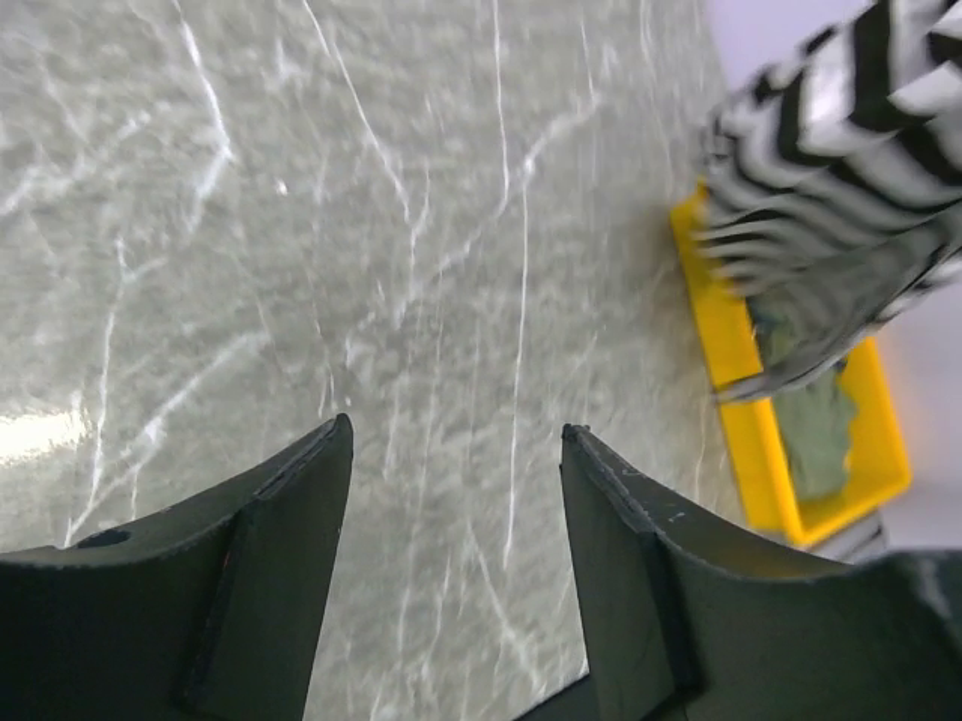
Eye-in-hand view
The gap between the jaw tips and the striped cloth at pixel (833, 156) is about 359 mm.
